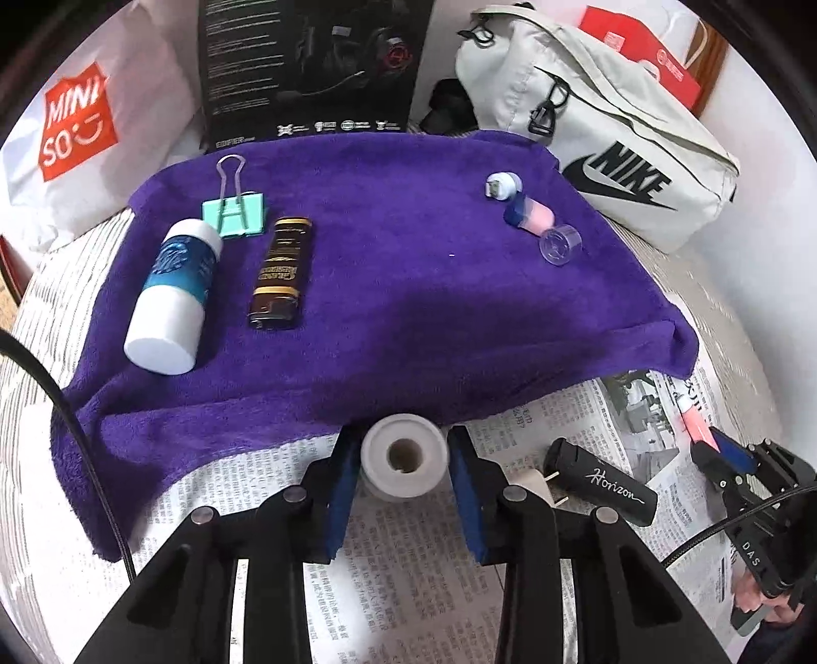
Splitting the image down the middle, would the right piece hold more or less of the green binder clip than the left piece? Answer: less
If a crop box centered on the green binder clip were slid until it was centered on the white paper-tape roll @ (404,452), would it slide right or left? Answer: right
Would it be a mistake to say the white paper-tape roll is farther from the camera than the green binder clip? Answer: yes
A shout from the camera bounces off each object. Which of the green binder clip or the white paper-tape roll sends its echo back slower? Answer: the green binder clip
